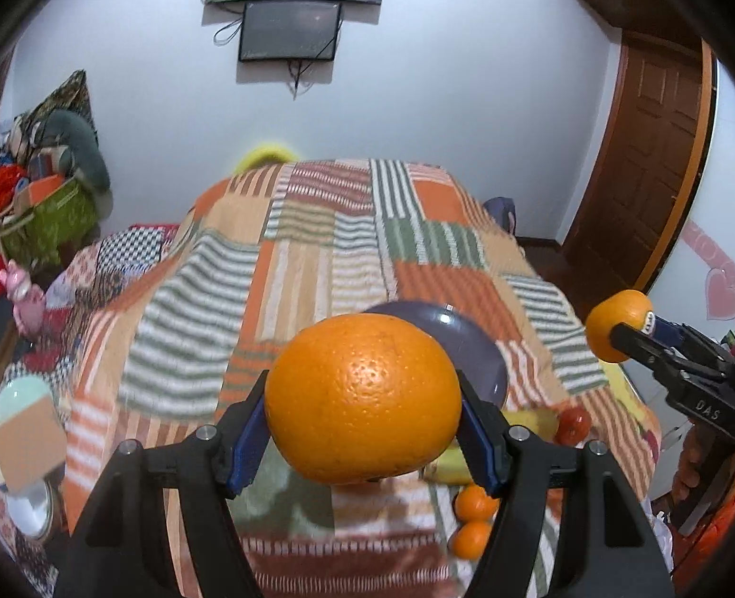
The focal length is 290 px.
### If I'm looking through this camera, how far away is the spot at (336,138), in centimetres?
121.0 cm.

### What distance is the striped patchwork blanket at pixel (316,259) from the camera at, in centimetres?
43.9 cm.

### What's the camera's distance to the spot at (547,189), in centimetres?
167.6 cm.

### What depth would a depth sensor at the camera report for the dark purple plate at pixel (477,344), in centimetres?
33.9 cm.

